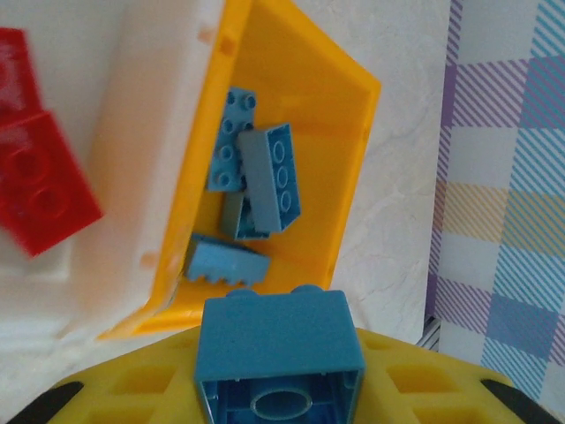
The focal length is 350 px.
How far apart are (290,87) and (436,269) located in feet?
1.69

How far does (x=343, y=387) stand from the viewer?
0.237 feet

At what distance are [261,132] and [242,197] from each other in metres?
0.05

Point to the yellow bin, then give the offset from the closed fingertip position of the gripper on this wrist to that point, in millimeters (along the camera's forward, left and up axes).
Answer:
(300, 88), offset (132, -14, 116)

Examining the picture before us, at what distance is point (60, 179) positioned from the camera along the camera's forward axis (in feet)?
0.44

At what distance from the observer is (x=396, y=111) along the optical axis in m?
0.38

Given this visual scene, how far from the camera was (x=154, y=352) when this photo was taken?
7.4 centimetres

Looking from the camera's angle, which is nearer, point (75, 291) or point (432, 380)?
point (432, 380)

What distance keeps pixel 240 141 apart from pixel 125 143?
0.245 ft

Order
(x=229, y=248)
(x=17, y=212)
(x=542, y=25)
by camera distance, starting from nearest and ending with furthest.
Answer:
1. (x=17, y=212)
2. (x=229, y=248)
3. (x=542, y=25)

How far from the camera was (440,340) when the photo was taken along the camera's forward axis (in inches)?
25.89

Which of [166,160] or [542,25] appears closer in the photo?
[166,160]

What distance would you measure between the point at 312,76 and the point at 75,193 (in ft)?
0.47

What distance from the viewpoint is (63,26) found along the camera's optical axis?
0.16 metres

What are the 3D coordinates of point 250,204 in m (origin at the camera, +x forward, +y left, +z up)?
(0.231, 0.018, 0.006)

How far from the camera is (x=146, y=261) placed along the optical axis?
13.2 centimetres

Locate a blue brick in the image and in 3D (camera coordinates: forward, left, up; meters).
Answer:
[278, 353], at (0.064, 0.000, -0.026)

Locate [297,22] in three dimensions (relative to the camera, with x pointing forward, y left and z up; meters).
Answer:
(0.163, -0.009, 0.090)

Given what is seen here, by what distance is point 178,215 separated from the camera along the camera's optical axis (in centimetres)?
13.7
